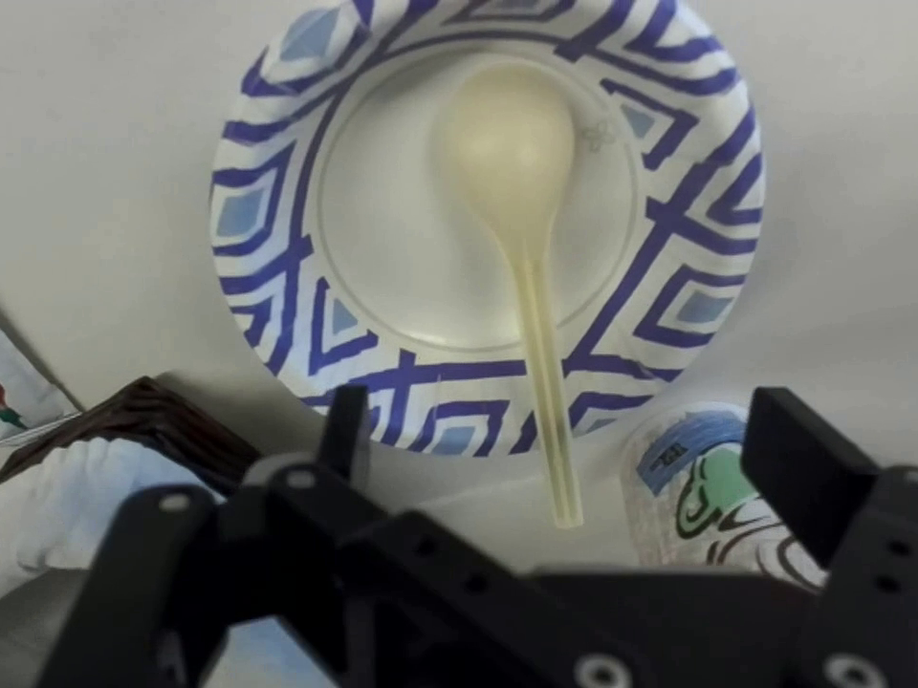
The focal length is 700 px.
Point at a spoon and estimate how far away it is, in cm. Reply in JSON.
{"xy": [510, 127], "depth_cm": 20.0}
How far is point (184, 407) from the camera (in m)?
0.25
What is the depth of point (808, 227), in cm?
22.7
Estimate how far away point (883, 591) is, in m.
0.08
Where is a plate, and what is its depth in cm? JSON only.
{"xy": [365, 285], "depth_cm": 23.4}
